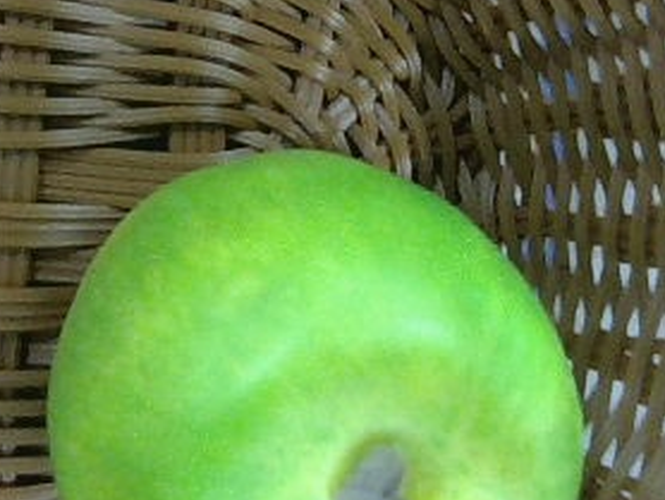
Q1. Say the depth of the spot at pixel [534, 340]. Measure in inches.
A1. 6.6 inches

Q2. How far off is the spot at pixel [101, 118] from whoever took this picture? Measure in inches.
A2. 7.7 inches

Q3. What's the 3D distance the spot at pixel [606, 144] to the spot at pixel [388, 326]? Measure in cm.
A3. 6.8 centimeters

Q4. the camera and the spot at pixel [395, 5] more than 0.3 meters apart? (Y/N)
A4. N

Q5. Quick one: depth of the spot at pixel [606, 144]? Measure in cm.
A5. 19.9 centimeters

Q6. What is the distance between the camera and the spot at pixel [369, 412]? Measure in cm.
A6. 15.2 centimeters

